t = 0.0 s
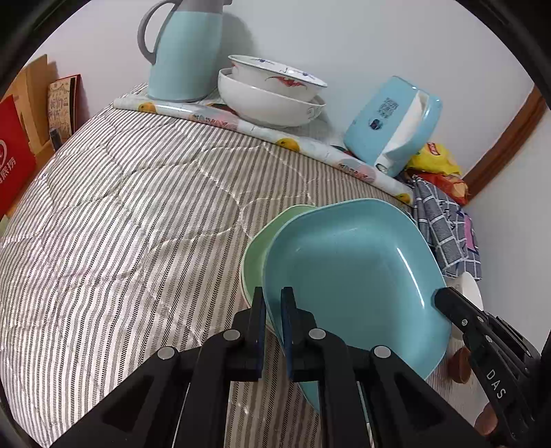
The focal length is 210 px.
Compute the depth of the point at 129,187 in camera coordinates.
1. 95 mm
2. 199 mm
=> 2
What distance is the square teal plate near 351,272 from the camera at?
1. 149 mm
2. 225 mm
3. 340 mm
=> 1
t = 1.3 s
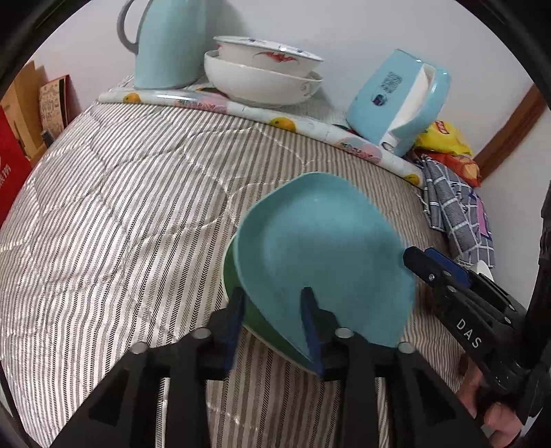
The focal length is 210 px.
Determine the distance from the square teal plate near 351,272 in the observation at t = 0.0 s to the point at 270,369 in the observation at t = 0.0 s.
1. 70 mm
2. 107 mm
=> 2
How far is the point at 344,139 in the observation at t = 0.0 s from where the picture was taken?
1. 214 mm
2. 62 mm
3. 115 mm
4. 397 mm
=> 4
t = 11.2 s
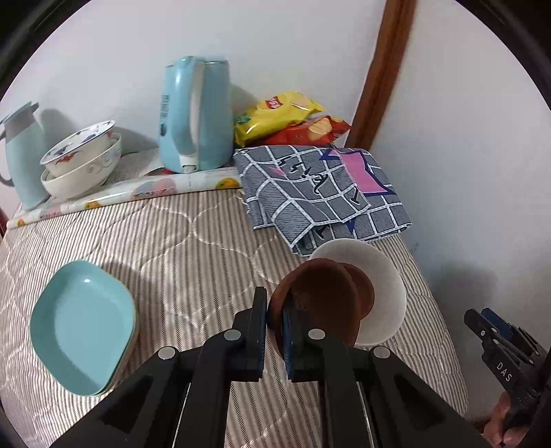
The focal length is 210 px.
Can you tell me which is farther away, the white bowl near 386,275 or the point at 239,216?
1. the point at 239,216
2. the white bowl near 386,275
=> 1
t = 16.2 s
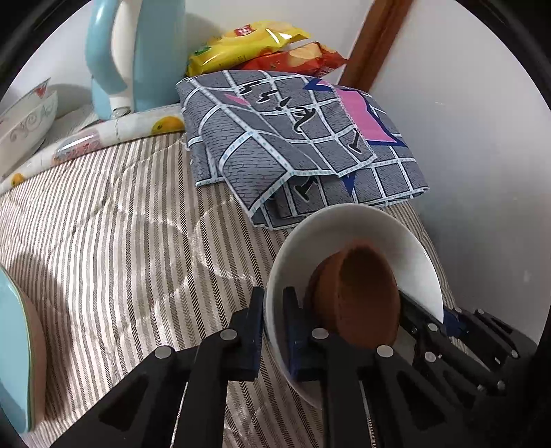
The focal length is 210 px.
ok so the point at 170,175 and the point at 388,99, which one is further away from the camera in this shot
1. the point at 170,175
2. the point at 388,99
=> 2
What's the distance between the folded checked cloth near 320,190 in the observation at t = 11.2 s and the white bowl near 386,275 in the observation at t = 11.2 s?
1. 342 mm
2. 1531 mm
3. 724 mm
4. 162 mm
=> 4
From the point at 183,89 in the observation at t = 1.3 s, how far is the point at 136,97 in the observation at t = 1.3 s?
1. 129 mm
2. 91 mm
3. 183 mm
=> 2
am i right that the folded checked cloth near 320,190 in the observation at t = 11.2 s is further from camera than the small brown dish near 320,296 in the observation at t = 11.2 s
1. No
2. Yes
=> 2
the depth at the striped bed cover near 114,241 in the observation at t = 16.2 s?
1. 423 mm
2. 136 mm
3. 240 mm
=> 2
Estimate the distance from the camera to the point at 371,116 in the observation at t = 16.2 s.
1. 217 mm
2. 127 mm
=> 1
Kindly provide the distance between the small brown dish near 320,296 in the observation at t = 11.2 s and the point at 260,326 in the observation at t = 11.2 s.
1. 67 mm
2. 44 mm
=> 1
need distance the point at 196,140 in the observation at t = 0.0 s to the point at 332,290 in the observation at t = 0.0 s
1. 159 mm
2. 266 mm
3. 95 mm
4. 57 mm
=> 2
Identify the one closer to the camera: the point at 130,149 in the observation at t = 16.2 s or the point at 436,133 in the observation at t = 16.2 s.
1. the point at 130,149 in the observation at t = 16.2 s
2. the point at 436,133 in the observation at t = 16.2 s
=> 1
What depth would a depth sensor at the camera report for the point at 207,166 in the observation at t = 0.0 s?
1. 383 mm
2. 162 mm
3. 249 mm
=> 3
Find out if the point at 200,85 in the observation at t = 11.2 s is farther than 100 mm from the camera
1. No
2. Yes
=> 2
